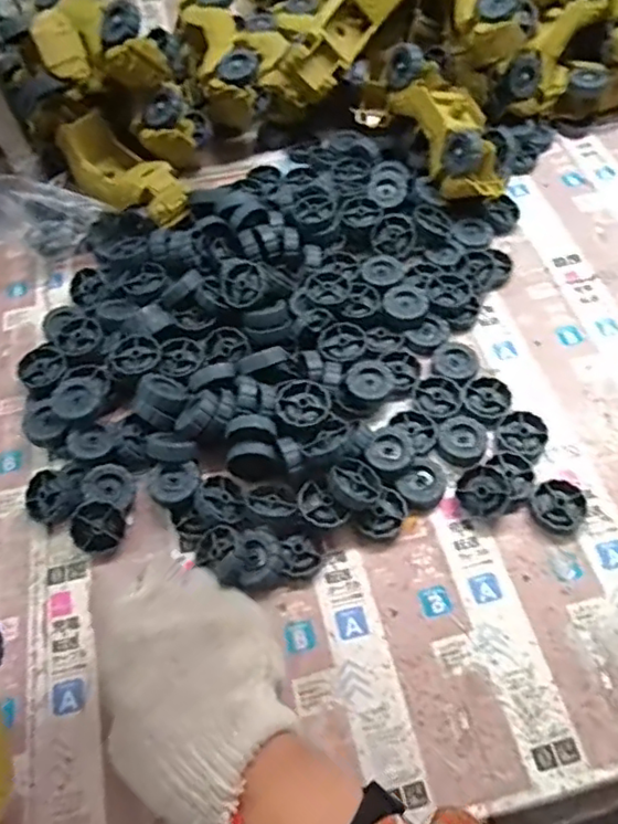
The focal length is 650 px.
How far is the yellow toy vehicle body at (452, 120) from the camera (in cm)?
62.3
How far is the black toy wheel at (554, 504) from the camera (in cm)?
46.9
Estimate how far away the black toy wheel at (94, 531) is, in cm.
46.7
